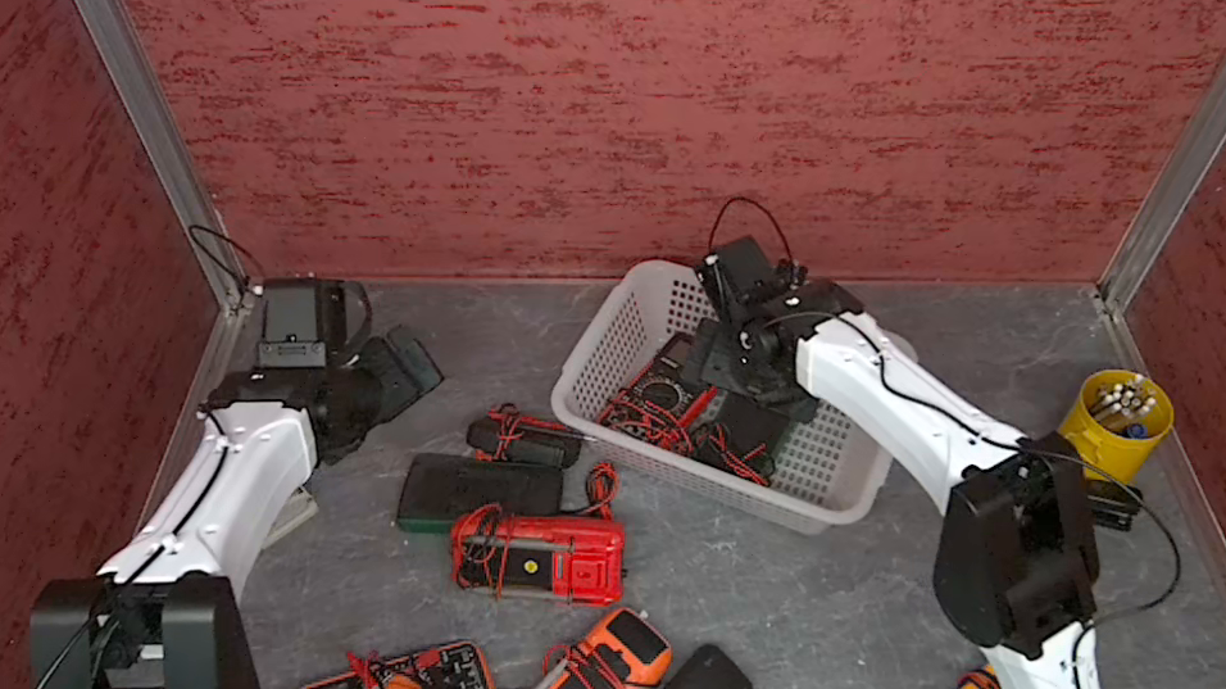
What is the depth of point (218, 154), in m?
1.114
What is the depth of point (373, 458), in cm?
104.9
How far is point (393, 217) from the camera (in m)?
1.188
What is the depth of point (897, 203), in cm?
117.3
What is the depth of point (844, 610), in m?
0.948
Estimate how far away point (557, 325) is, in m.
1.201
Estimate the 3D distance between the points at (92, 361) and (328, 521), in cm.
29.2
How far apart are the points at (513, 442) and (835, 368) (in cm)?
42.5
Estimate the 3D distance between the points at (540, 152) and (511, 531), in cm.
46.2
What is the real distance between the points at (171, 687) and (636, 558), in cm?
57.6
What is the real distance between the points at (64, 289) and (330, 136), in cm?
33.2
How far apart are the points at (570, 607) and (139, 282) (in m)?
0.612
